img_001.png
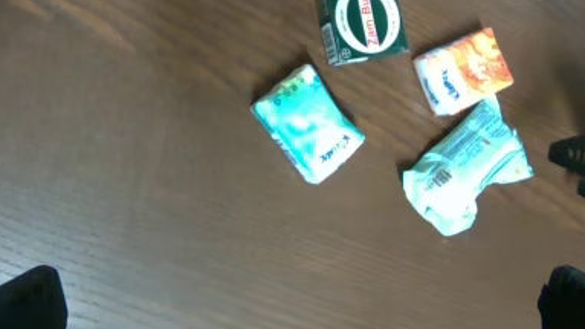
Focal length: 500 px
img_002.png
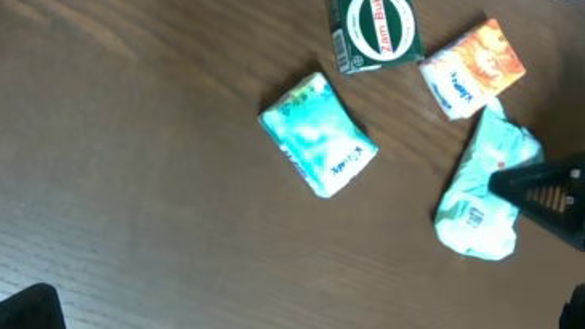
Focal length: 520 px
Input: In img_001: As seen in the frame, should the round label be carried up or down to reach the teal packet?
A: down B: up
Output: A
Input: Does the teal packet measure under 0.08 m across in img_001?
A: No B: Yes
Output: B
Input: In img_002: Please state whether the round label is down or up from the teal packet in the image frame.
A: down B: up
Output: B
